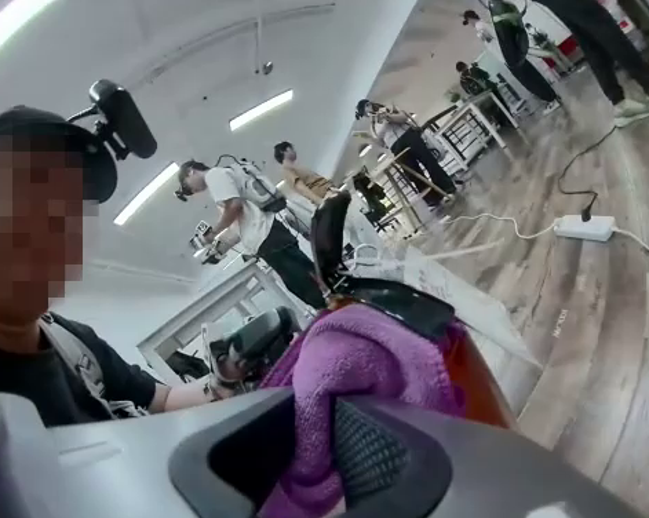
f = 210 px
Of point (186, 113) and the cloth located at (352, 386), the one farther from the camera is point (186, 113).
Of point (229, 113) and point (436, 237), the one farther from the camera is point (229, 113).
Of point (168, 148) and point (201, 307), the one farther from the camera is point (168, 148).
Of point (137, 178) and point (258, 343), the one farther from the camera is point (137, 178).
